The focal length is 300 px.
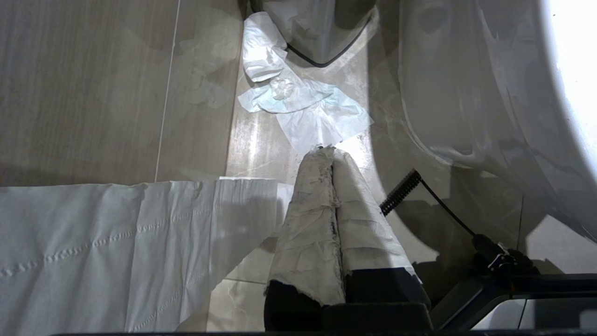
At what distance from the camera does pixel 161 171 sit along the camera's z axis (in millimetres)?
358

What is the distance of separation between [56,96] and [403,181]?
557 millimetres

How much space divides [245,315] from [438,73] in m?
0.580

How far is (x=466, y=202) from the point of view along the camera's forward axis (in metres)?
0.606

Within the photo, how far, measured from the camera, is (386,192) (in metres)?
0.609

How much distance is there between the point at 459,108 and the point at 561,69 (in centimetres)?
25.6

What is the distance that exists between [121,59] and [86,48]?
4.2 cm

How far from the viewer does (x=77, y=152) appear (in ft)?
0.739

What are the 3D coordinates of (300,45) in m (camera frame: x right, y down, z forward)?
(-0.001, -0.248, 0.581)

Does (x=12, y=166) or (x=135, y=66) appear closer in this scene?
(x=12, y=166)

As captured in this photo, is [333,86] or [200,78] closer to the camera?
[200,78]

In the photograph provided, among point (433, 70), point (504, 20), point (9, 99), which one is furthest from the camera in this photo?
point (433, 70)

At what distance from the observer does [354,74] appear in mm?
624

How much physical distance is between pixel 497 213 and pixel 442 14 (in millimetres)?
398

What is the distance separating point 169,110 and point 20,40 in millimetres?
188

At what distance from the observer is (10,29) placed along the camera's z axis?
164 millimetres

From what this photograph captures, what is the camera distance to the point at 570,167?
221mm

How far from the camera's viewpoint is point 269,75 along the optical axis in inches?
23.25

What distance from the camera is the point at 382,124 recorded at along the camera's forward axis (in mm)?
616

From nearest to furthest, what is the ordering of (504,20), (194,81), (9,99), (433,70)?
(9,99)
(504,20)
(194,81)
(433,70)

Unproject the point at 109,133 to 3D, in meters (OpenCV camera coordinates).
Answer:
(-0.165, -0.035, 0.258)

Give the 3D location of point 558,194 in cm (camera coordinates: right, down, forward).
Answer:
(21.5, 1.7, 25.2)

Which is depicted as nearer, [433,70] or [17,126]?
[17,126]
